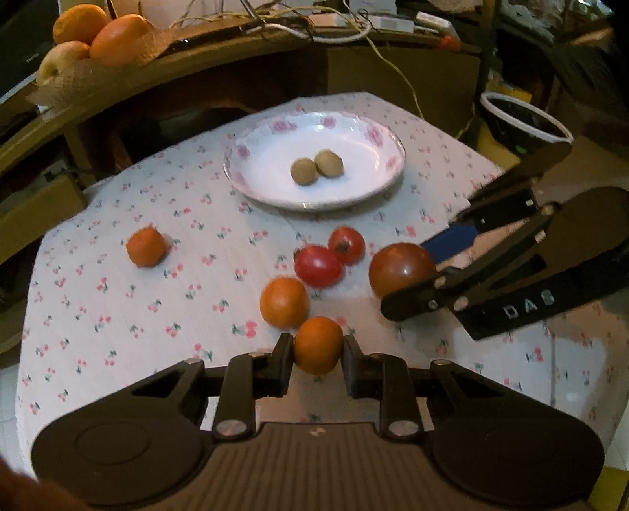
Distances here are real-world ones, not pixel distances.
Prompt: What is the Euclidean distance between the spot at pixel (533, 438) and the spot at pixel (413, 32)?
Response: 30.1 inches.

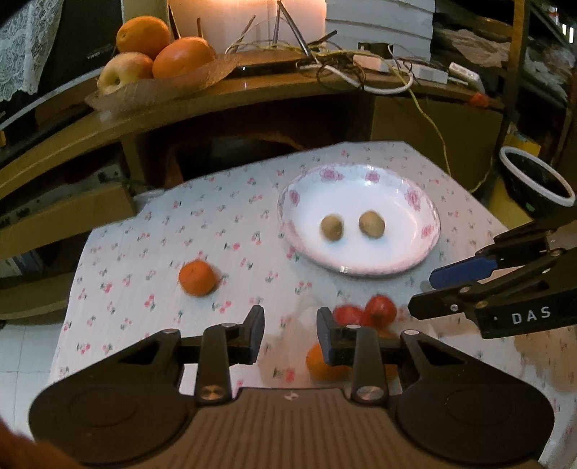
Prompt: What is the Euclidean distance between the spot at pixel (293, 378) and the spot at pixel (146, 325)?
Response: 5.7 inches.

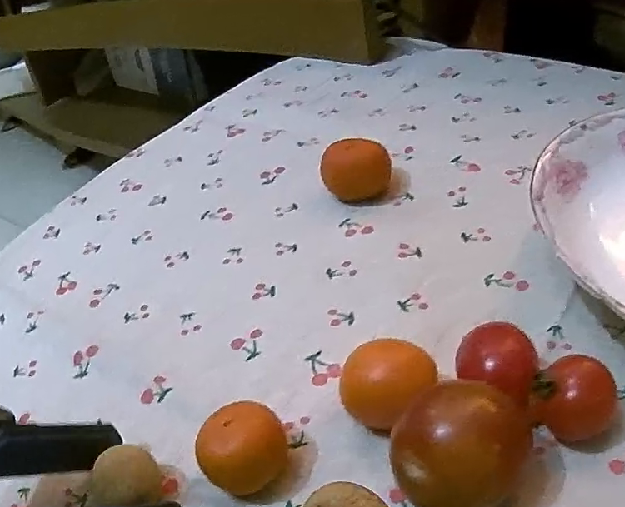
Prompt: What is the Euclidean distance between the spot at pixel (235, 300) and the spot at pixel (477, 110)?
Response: 8.0 inches.

